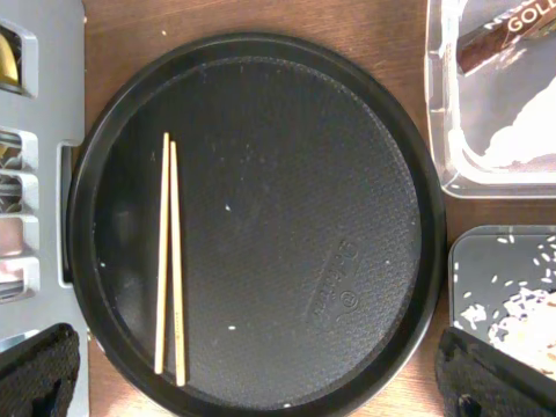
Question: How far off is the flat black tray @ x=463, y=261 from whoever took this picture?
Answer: about 30.1 centimeters

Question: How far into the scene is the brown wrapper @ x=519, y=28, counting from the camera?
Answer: about 25.8 centimeters

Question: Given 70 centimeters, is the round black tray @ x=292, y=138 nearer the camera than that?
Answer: yep

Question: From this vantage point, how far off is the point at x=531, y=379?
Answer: about 6.9 centimeters

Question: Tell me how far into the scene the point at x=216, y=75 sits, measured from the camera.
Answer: about 35.7 centimeters

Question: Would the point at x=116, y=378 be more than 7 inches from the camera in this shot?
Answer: yep

